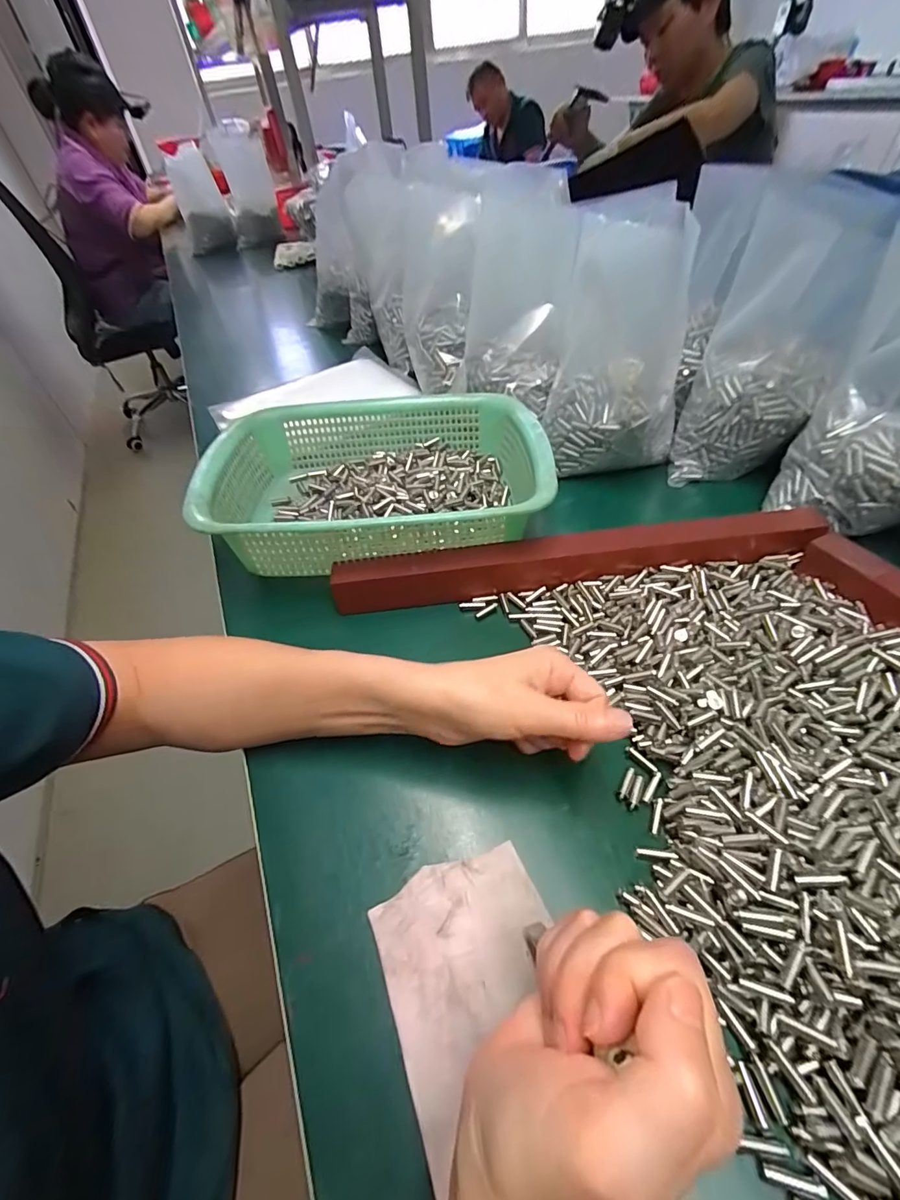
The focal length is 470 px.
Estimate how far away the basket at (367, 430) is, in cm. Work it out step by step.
Endpoints: (183, 503), (557, 472)
Actual span ≈ 35.9 cm
Span in the image = √((557 - 183)² + (503 - 472)²) = 375 px
Depth = focal length · actual span / span in the image = 470 · 35.9 / 375 = 45.0 cm
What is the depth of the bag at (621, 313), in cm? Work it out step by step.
Endpoints: (635, 191), (599, 473)
Actual span ≈ 27.4 cm
Span in the image = √((635 - 599)² + (473 - 191)²) = 284 px
Depth = focal length · actual span / span in the image = 470 · 27.4 / 284 = 45.3 cm
